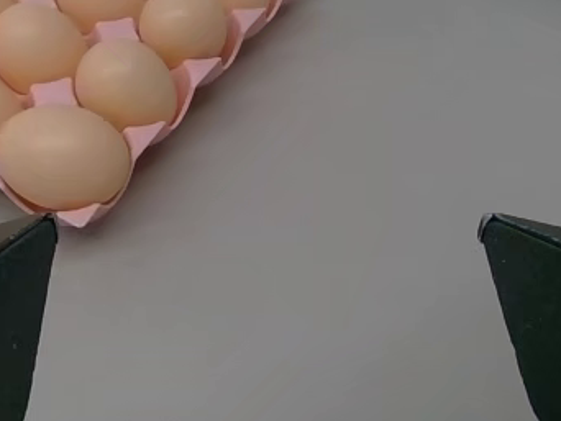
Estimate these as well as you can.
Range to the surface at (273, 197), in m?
0.269 meters
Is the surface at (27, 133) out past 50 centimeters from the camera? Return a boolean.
false
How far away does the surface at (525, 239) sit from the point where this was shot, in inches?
3.7 inches
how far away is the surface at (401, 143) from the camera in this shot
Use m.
0.298 meters
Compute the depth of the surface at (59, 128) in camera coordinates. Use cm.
22.4 centimeters
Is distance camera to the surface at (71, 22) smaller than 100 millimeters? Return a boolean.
false
